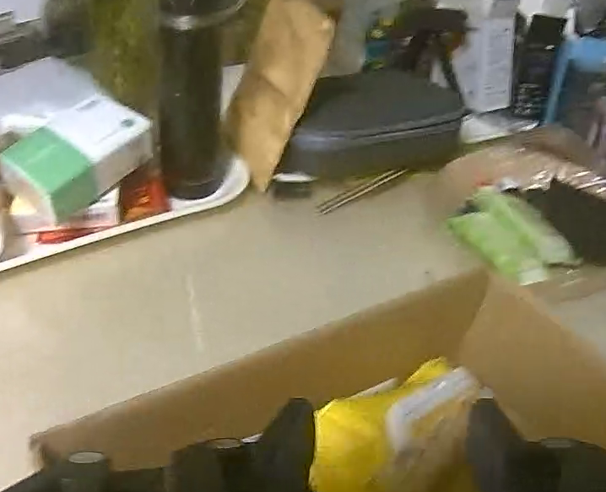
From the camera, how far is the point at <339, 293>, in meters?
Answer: 0.565 m.
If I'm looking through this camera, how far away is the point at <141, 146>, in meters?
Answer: The depth is 0.606 m.
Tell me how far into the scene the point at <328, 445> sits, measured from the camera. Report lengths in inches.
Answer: That's 8.8 in.
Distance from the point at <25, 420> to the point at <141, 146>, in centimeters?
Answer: Best guess: 29.2 cm.
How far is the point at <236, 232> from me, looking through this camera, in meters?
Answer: I'd say 0.624 m.
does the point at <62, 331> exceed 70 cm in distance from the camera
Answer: no
